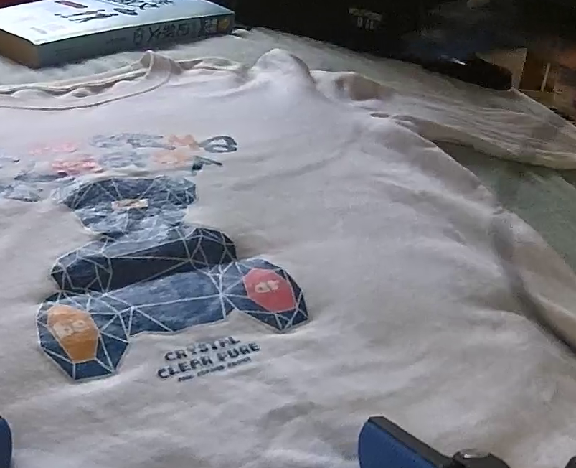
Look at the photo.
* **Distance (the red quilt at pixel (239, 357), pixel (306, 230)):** no red quilt visible
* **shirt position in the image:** (163, 256)
